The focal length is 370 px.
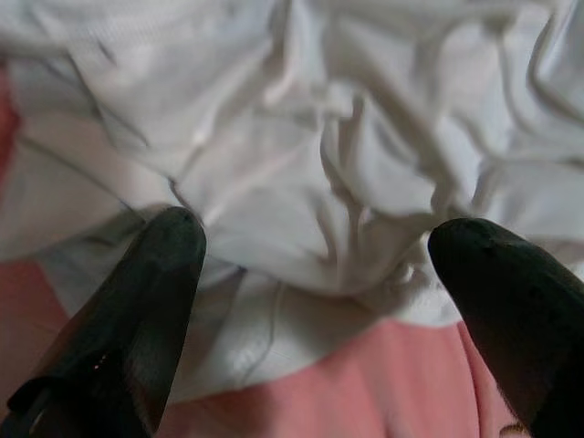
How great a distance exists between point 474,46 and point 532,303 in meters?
0.067

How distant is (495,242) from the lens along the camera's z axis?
0.079m

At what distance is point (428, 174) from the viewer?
10.4 cm

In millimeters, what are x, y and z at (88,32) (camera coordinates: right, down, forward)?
(-54, -49, 98)

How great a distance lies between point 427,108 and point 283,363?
7.9 cm

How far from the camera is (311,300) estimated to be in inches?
4.29

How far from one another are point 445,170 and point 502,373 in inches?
2.05

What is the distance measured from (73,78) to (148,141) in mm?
28

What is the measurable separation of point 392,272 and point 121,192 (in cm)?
8.1

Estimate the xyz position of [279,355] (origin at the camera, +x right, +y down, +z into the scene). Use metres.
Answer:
(-0.003, 0.039, 0.102)

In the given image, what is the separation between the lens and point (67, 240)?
9.7 cm

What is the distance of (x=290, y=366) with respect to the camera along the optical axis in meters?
0.104

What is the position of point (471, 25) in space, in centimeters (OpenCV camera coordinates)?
(4.7, -4.9, 9.4)

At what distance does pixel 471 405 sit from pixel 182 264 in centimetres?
10.6

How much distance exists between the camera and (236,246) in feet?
0.345

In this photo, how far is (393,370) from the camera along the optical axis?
0.114 metres

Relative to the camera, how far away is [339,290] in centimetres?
10.8

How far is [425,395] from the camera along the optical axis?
0.116m
